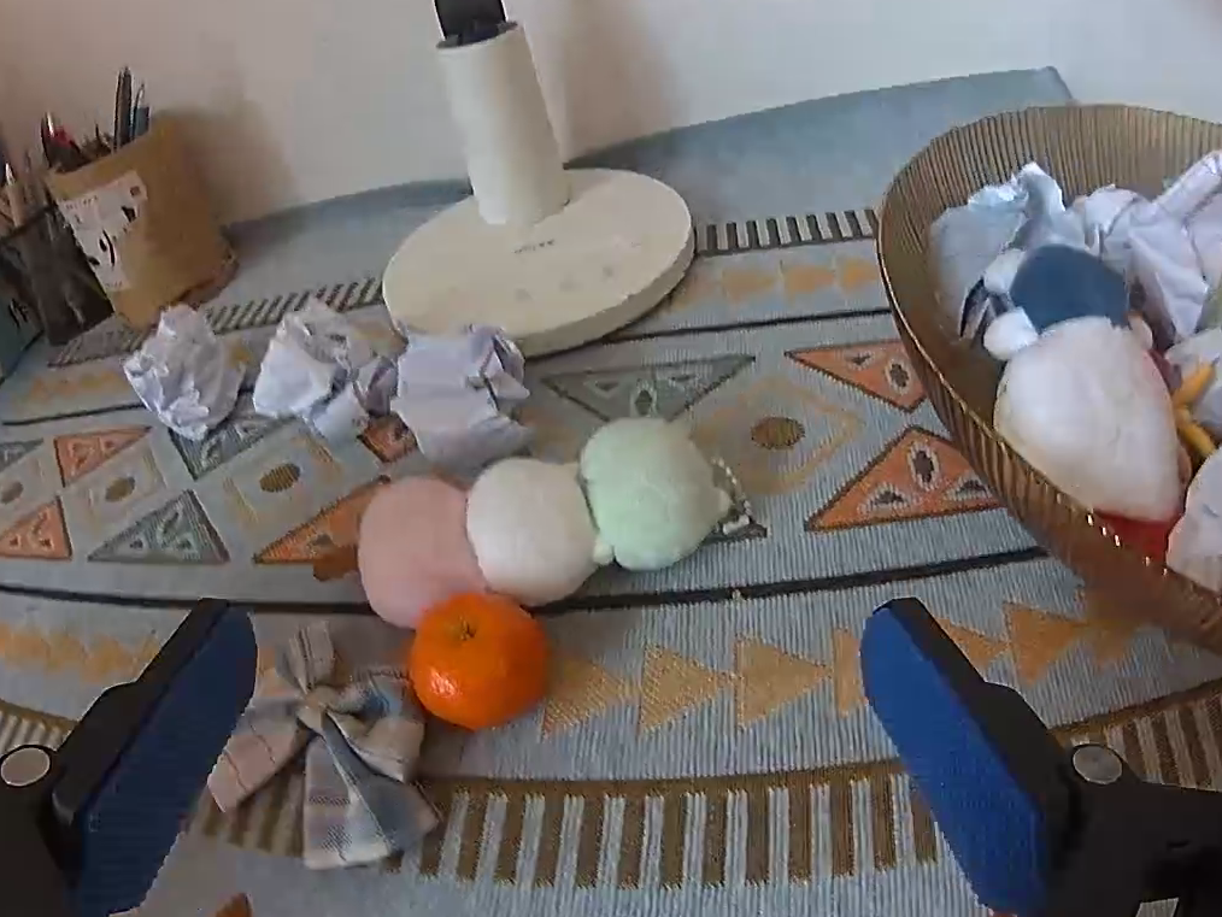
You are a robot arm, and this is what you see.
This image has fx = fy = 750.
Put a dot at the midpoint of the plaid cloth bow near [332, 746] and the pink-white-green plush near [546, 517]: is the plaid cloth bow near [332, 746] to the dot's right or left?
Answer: left
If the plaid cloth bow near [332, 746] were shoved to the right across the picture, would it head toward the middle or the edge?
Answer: the middle
